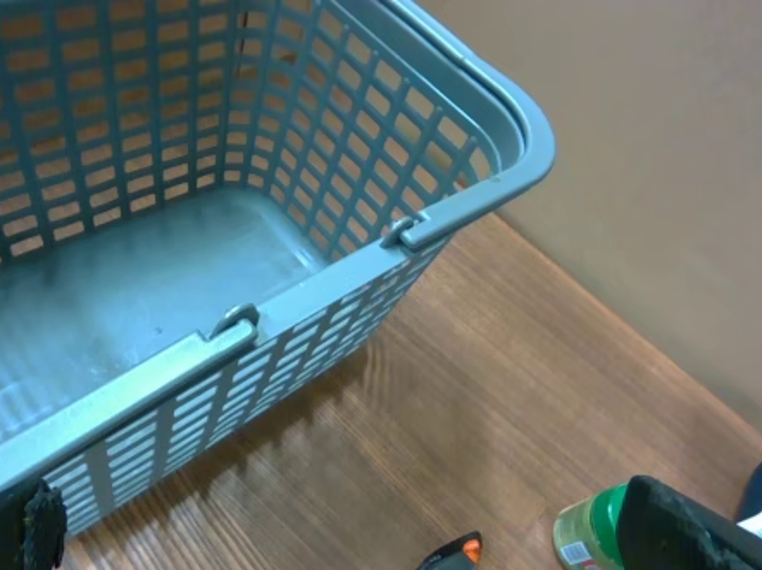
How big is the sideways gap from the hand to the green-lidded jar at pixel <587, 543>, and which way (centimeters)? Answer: right 20.2 centimeters
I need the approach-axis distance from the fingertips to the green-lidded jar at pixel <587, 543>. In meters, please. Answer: ~0.254 meters
